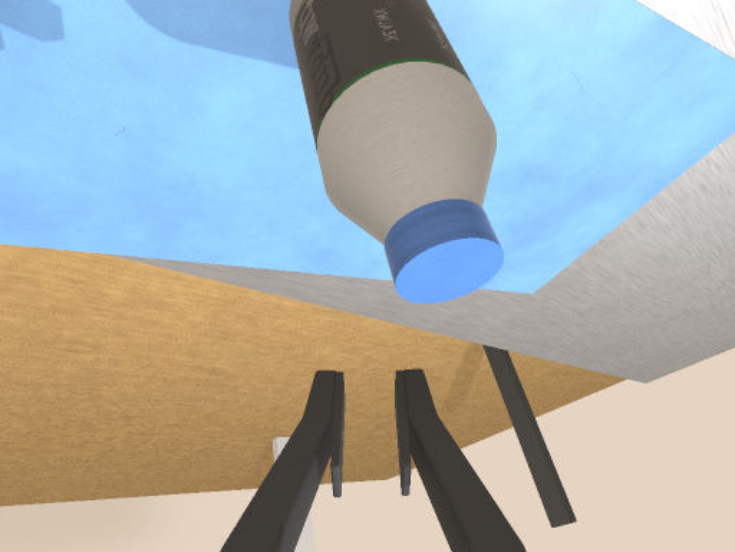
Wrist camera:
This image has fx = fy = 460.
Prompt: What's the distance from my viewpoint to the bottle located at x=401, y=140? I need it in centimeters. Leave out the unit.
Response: 12.0

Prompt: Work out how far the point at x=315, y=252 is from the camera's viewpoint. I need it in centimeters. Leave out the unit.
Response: 32.2

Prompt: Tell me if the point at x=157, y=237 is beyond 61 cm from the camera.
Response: No.

